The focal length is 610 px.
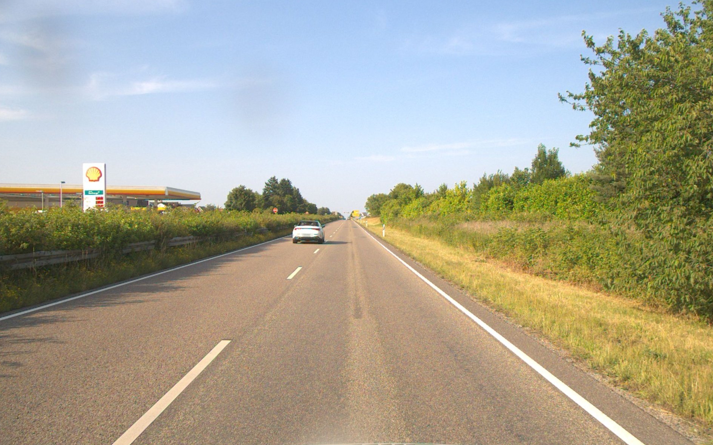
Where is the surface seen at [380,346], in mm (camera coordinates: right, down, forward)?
(292, 1454, 7485)

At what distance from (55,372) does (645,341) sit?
7174 millimetres

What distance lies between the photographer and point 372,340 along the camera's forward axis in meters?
7.85

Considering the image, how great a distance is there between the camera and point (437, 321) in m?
9.25

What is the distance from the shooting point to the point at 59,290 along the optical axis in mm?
11883

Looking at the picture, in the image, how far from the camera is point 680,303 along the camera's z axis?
1255cm

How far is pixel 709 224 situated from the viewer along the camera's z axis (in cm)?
1048

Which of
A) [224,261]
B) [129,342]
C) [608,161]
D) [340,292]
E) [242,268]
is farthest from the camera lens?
[224,261]

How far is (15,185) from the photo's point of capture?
2875 inches

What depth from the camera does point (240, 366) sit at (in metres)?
6.34

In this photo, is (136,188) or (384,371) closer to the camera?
(384,371)

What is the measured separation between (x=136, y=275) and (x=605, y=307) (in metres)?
11.4

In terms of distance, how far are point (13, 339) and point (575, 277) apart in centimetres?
1538

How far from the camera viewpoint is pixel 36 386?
5.57 meters

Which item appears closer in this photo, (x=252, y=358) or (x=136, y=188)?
(x=252, y=358)

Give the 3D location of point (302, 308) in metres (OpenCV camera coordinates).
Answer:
(-0.94, 1.42, 10.57)

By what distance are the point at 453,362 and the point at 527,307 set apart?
3.88 m

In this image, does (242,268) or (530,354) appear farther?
(242,268)

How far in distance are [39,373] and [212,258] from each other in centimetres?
1727

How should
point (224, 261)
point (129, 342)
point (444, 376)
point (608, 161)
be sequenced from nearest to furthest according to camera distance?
point (444, 376), point (129, 342), point (608, 161), point (224, 261)

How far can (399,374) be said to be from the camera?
6100 mm

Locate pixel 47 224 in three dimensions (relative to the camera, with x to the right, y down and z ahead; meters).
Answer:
(-6.89, 0.05, 13.63)

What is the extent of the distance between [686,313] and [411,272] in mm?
7727
